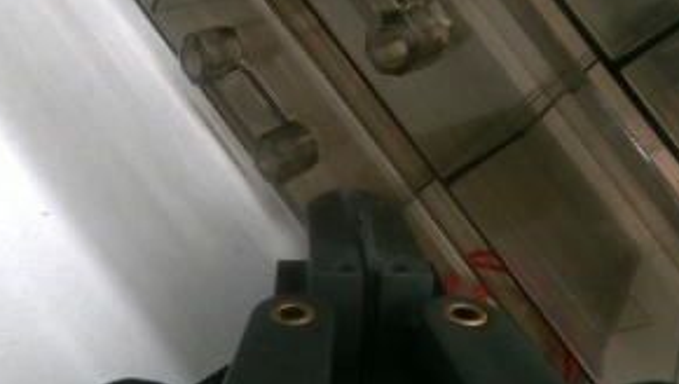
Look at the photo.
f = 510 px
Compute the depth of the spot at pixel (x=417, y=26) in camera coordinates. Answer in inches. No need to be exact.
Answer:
Estimated at 3 in.
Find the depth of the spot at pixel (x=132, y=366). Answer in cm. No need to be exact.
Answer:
It's 9 cm away.
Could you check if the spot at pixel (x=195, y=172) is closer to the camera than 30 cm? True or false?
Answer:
True.
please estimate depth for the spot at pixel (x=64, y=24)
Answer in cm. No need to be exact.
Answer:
Its depth is about 11 cm.
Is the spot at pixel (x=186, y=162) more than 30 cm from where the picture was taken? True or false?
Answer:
False.
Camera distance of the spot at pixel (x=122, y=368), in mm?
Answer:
85 mm, roughly.
